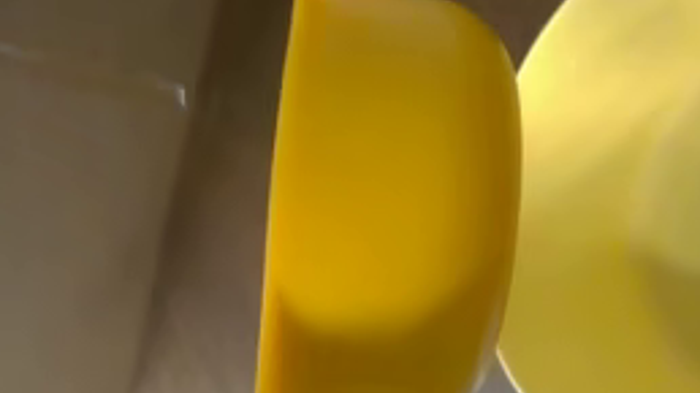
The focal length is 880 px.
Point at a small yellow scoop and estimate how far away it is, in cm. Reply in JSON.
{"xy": [400, 166], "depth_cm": 10.3}
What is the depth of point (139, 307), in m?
1.043
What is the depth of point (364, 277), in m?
0.102
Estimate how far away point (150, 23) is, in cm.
95.6
